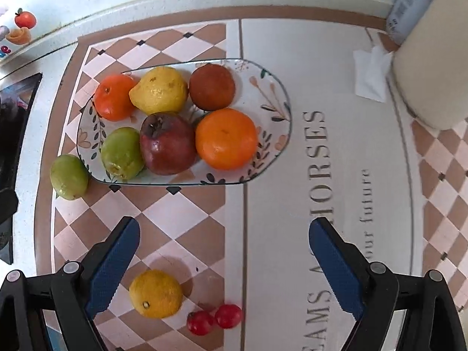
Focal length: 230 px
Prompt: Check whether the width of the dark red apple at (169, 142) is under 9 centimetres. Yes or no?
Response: Yes.

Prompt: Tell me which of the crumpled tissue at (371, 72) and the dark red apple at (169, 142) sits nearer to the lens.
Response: The dark red apple.

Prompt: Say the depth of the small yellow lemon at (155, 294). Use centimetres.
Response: 19.3 centimetres.

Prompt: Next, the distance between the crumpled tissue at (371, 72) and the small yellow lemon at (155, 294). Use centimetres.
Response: 38.5 centimetres.

